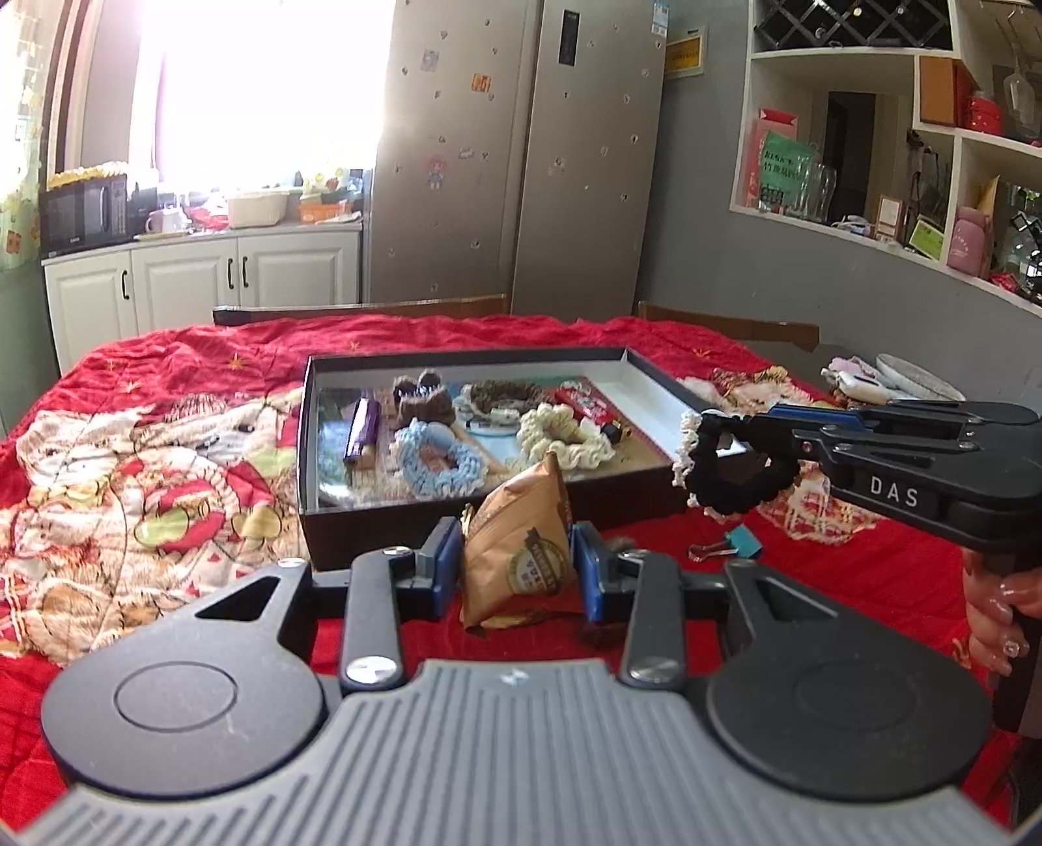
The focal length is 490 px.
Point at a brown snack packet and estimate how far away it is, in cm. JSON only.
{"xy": [519, 568], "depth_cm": 12.6}
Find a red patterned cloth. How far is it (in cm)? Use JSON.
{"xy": [146, 480], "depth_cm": 27.0}
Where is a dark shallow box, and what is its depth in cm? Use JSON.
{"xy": [645, 395], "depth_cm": 46.9}
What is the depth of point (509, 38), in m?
1.12
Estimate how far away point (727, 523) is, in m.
0.31
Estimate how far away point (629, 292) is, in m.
1.64
